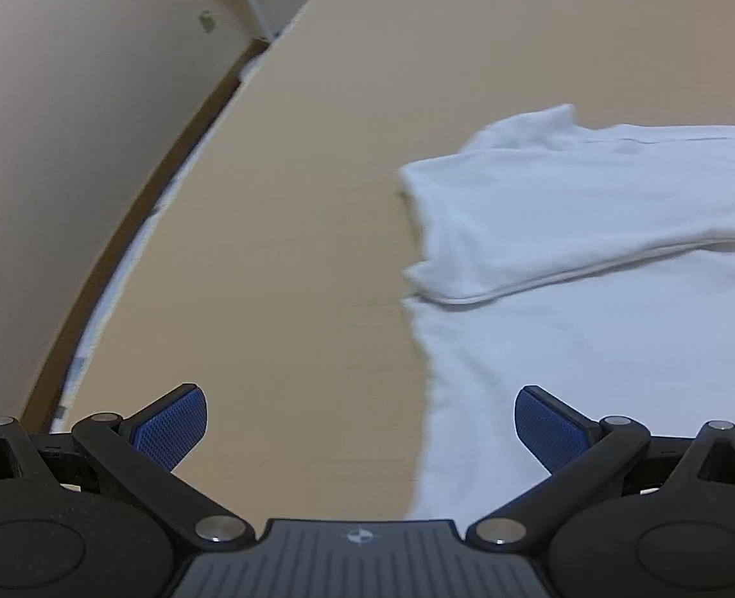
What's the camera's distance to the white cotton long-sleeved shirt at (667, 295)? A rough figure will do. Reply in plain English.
11 inches.
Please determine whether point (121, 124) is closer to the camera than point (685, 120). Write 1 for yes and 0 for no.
0
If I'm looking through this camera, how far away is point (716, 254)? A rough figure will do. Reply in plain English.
11 inches or so.
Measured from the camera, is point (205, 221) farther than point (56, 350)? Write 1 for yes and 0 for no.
0
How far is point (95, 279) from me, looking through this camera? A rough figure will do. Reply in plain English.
Looks like 55 inches.
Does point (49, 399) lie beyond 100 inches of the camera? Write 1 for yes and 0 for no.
0
